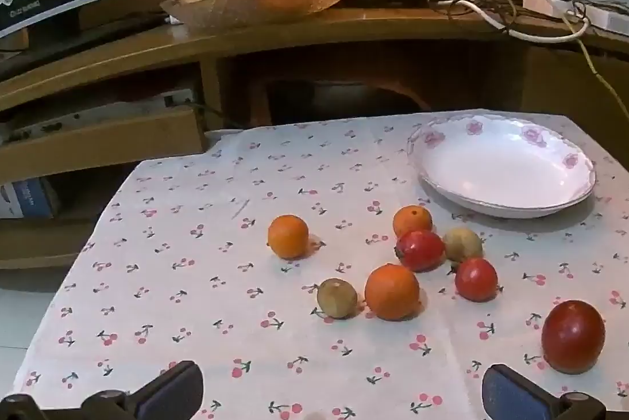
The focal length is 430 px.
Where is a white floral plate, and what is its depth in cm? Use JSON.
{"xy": [503, 167], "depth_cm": 39.8}
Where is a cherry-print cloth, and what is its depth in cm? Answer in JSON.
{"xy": [311, 399], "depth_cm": 23.6}
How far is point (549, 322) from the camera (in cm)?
23.0
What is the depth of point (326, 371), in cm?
25.1
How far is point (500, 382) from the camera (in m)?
0.125
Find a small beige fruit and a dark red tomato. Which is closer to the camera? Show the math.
Small beige fruit: at (337, 297), depth ≈ 27.1 cm
Dark red tomato: at (420, 250), depth ≈ 30.0 cm
Depths: 27.1 < 30.0
Answer: small beige fruit
